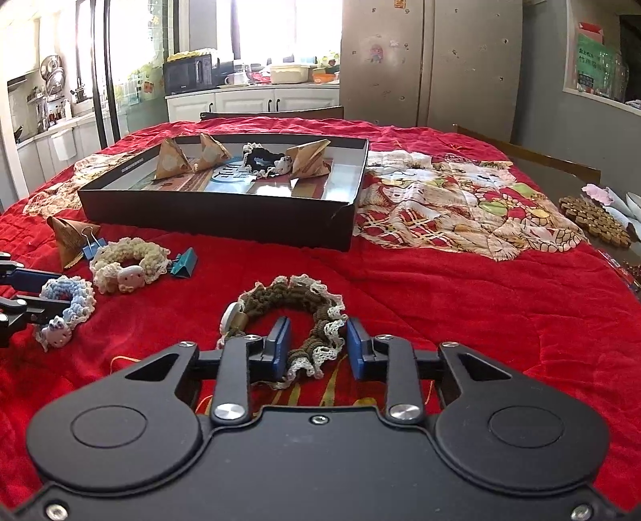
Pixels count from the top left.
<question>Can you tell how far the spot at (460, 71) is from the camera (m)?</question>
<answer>1.121 m</answer>
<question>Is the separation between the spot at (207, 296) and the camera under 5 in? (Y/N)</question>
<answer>N</answer>
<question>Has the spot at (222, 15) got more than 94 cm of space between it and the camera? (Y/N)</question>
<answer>Y</answer>
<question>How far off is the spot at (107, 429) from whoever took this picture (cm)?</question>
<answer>4.0 cm</answer>
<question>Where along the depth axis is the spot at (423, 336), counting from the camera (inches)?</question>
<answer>6.5 in</answer>
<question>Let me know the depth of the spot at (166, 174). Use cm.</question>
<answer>35.4 cm</answer>
